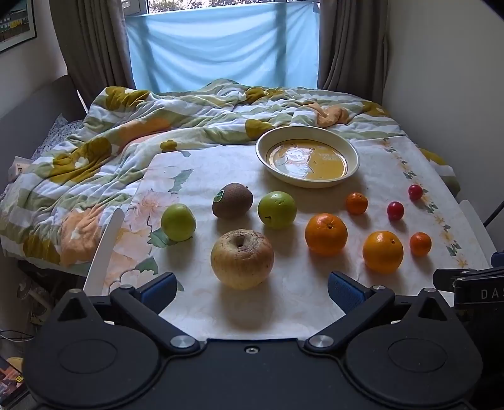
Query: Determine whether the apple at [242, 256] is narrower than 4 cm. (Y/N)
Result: N
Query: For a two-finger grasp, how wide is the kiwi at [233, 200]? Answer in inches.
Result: 2.4 in
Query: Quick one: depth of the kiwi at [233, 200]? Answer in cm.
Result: 33.0 cm
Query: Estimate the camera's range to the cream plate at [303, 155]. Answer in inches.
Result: 17.6 in
